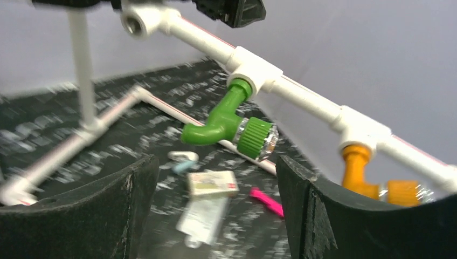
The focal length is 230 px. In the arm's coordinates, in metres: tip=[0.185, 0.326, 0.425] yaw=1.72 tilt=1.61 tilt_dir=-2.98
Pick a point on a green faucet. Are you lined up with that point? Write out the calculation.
Green faucet: at (251, 133)
Spot straight below the gripper: below the picture
Gap right in the picture ≈ 0.039 m
Gap up in the picture ≈ 0.054 m
Picture right, in the arm's axes = (cos(yaw), sin(yaw)) = (cos(1.72), sin(1.72)) = (-0.149, 0.989)
Picture up, in the arm's axes = (-sin(yaw), cos(yaw)) = (-0.989, -0.149)
Move = gap right * picture right + gap up * picture up = 0.039 * (-0.149, 0.989) + 0.054 * (-0.989, -0.149) = (-0.059, 0.031) m
Goal = tip + move = (0.185, 0.326) + (-0.059, 0.031) = (0.126, 0.357) m
Length of the move = sqrt((-0.059)^2 + 0.031^2) = 0.067 m
Lined up (within 0.02 m)? 0.067 >= 0.02, so no
